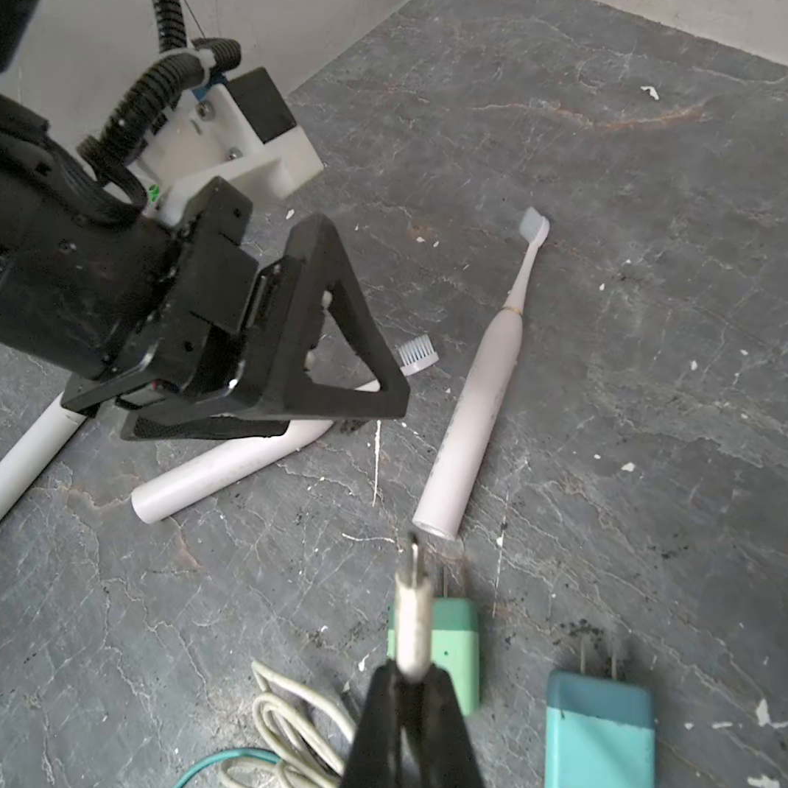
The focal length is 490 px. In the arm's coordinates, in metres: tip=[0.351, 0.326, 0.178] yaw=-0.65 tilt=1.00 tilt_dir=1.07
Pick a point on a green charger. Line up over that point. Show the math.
Green charger: pixel (454, 612)
Spot straight below the gripper: (419, 691)
Error right in the image ≈ -0.015 m (as if seen from straight overhead; perspective puts the point's pixel right of the landing spot)
Error up in the image ≈ 0.036 m
Image right, in the arm's axes = (cos(yaw), sin(yaw)) = (cos(-0.65), sin(-0.65)) = (0.796, -0.605)
Image up, in the arm's axes = (-sin(yaw), cos(yaw)) = (0.605, 0.796)
Move = error right · image right + error up · image up = -0.015 · (0.796, -0.605) + 0.036 · (0.605, 0.796) = (0.010, 0.038) m
Goal = tip + move = (0.351, 0.326) + (0.010, 0.038) = (0.361, 0.364) m
Distance to move = √(0.010² + 0.038²) = 0.039 m
Lined up to begin with (within 0.02 m)? 0.039 ≥ 0.02, so no
